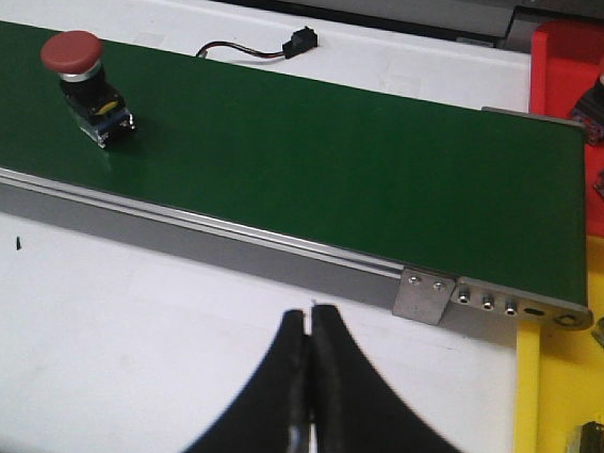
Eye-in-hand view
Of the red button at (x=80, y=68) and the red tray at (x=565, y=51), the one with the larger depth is the red tray.
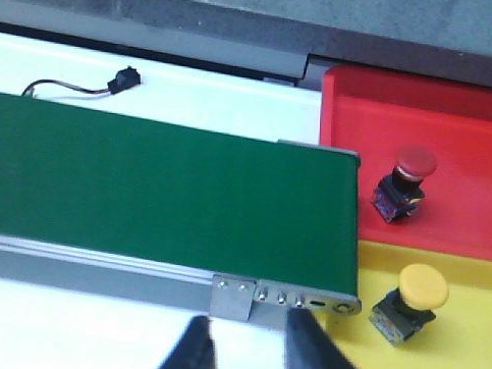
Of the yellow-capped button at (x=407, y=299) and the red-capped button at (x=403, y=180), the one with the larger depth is the red-capped button.
